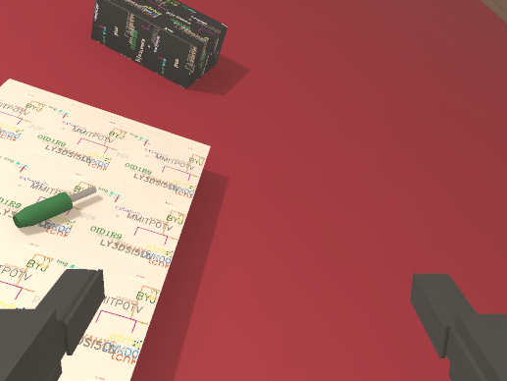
Does the box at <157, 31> appear on the left or right relative to the tool tip? Answer: Left
Looking down the gripper's axis, how far ahead of the tips is the plug? Answer: 118 millimetres
The distance from the gripper fingertips to the spot at <20, 220> is what? Answer: 167 millimetres
Please tell me how far I should go up or down in the gripper's frame to center on the box. Answer: Up by 68 millimetres
Along the gripper's pointing direction, would the box lie beyond a 160 millimetres advance? Yes or no? Answer: Yes
Report the horizontal and vertical correction that brings the gripper in line with the spot at <209, 96>. Answer: Left by 49 millimetres, then up by 10 millimetres
Which way to the plug from the tool tip, left or right? Answer: Left
